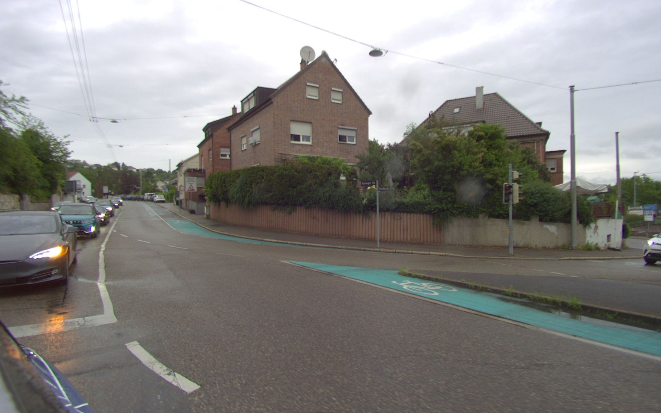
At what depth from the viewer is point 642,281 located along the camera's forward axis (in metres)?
8.11

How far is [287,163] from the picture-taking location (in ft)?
80.7

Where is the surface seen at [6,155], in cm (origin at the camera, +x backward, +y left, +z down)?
(-3326, 3090, -466)

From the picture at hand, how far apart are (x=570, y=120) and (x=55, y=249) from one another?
2309 cm

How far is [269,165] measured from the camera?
2511 cm

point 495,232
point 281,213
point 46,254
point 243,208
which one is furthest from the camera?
point 243,208

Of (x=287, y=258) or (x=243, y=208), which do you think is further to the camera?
(x=243, y=208)

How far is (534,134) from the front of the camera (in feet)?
89.5

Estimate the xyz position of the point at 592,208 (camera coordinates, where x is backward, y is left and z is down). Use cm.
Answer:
(-1983, -1541, 15)

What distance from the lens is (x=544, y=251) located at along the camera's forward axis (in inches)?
698

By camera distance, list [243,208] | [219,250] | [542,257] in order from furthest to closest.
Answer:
1. [243,208]
2. [542,257]
3. [219,250]

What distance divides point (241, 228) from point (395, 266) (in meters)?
15.4

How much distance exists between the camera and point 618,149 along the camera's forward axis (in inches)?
1130

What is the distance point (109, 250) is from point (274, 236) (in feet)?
28.2

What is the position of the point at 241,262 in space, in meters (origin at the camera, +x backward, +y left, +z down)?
(-10.39, 2.53, 1.69)

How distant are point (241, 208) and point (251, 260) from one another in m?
13.2

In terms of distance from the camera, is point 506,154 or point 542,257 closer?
point 542,257

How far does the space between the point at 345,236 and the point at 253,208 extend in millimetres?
6849

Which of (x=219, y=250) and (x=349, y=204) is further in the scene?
(x=349, y=204)

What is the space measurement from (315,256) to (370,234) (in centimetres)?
693

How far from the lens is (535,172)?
828 inches

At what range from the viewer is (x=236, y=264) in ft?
32.7

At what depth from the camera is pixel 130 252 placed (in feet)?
40.7
